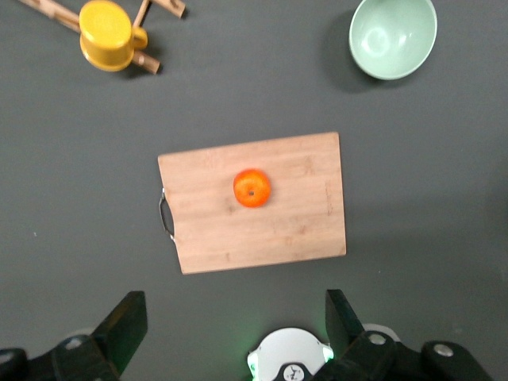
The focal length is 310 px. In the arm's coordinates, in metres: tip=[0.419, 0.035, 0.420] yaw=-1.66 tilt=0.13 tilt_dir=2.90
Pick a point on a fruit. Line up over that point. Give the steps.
Fruit: at (251, 182)
Spot straight below the gripper: (254, 185)
Gap right in the picture ≈ -0.005 m
Gap up in the picture ≈ 0.004 m
Picture right, in the arm's axes = (cos(yaw), sin(yaw)) = (cos(-1.66), sin(-1.66)) = (-0.089, -0.996)
Picture up, in the arm's axes = (-sin(yaw), cos(yaw)) = (0.996, -0.089)
Move = gap right × picture right + gap up × picture up = -0.005 × (-0.089, -0.996) + 0.004 × (0.996, -0.089) = (0.004, 0.005) m
Goal = tip + move = (0.419, 0.035) + (0.004, 0.005) = (0.423, 0.040) m
Length of the move = √(0.004² + 0.005²) = 0.006 m
Lined up already (within 0.02 m)? 0.006 < 0.02, so yes
